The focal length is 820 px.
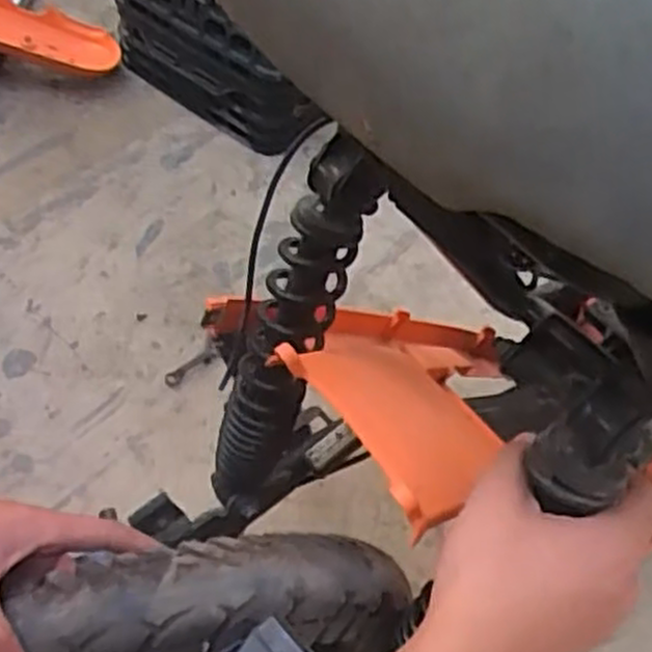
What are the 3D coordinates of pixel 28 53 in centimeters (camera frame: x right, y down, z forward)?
(-39.9, -36.5, 109.3)

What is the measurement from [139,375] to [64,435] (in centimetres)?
10.6

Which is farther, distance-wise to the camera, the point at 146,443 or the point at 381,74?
the point at 146,443

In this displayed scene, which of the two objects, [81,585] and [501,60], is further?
[81,585]

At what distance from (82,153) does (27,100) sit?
0.118 meters

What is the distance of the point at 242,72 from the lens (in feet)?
3.399

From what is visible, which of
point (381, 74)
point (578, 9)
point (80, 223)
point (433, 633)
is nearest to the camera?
point (578, 9)

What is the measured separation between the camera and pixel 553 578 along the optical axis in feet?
1.105

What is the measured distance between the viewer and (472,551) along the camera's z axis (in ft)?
1.125

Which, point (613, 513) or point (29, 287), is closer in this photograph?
point (613, 513)

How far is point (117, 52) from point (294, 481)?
732mm

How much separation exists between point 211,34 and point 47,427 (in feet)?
1.711

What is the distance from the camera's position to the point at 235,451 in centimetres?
57.3

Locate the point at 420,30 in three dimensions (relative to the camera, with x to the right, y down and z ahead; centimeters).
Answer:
(2.9, -9.2, 26.5)

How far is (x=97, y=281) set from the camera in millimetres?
966

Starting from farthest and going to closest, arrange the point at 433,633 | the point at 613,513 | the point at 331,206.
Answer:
the point at 331,206
the point at 613,513
the point at 433,633

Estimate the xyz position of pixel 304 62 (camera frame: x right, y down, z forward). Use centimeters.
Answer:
(-0.8, -9.8, 31.2)

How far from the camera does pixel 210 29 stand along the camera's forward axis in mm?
1024

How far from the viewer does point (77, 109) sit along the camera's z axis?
44.45 inches

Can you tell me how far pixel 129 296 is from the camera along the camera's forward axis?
0.961m

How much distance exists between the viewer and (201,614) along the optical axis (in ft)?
1.288

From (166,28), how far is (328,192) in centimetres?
70.6

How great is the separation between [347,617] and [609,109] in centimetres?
31.9
